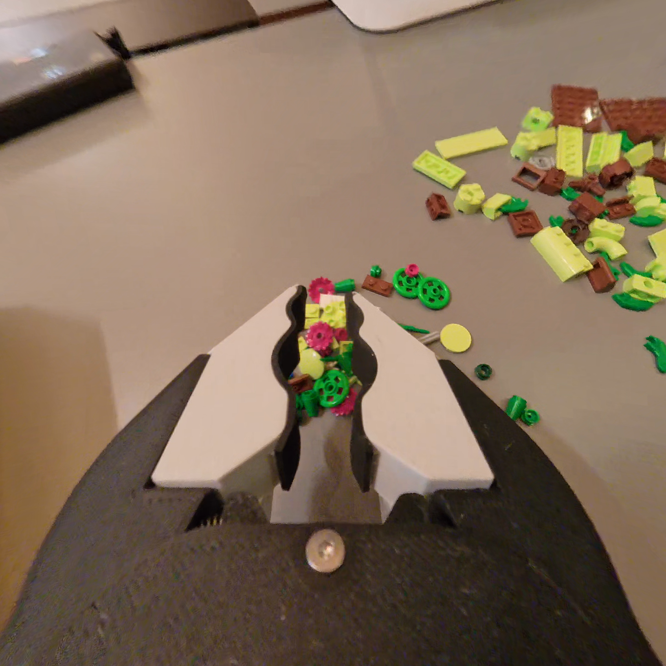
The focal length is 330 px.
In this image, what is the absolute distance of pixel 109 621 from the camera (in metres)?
0.04

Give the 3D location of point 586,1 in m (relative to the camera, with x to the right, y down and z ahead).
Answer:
(0.240, -0.314, 0.306)

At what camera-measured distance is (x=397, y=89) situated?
0.859 feet

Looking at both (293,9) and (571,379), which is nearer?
(571,379)

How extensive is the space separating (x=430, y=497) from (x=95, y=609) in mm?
54

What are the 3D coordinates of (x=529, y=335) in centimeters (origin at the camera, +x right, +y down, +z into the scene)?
(10.5, 0.1, 17.7)

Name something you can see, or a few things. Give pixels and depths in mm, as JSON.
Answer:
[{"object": "grey table", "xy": [236, 190], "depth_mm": 222}]

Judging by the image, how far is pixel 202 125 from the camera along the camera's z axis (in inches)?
9.78

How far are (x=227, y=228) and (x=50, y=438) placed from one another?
146 mm

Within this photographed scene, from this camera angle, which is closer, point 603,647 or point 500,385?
point 603,647

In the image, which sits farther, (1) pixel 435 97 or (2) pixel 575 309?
(1) pixel 435 97

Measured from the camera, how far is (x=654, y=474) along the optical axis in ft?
0.49

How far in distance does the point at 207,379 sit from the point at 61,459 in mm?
127

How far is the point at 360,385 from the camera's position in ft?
0.54

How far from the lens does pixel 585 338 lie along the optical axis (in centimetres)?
17.5

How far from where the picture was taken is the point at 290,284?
19.2cm

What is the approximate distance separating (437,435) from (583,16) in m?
0.44

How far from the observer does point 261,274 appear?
0.20m
